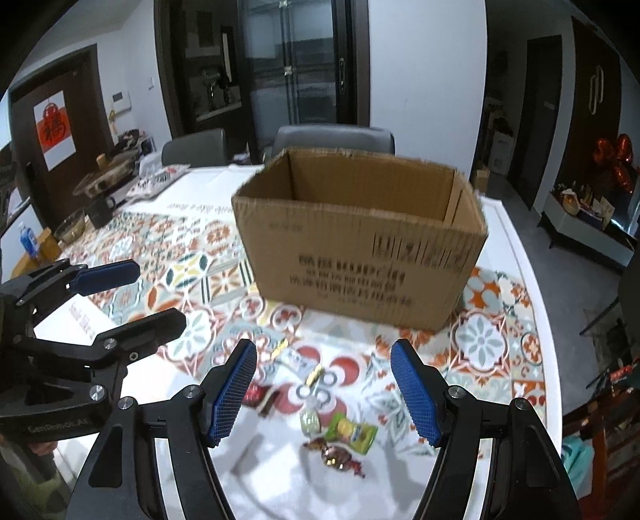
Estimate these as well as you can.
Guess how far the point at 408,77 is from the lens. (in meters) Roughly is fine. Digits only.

0.88

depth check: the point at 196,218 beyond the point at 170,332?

yes

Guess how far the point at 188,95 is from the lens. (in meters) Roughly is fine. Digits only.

1.41

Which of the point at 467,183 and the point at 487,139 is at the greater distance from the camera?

point at 487,139

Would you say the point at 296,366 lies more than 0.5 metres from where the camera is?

no

